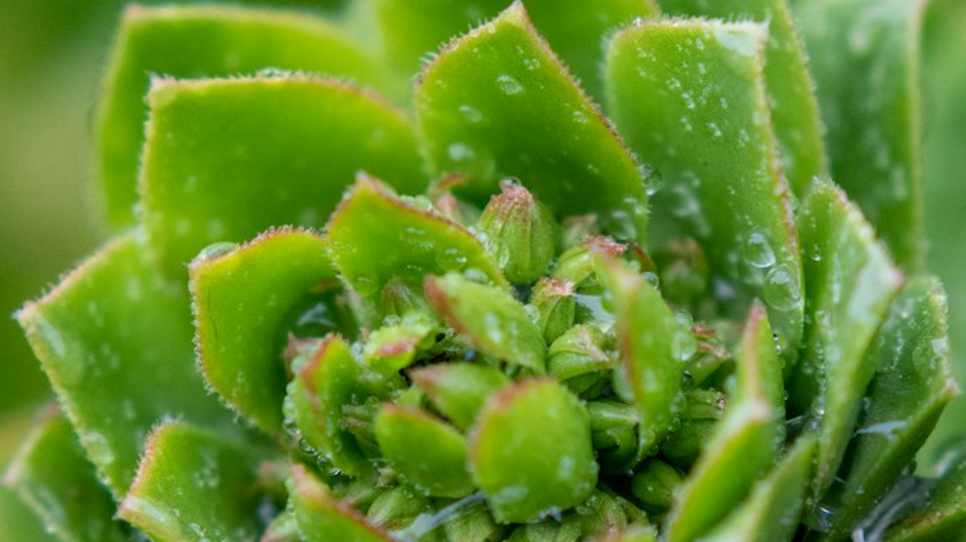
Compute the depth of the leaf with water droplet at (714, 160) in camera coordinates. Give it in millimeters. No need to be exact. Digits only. 141
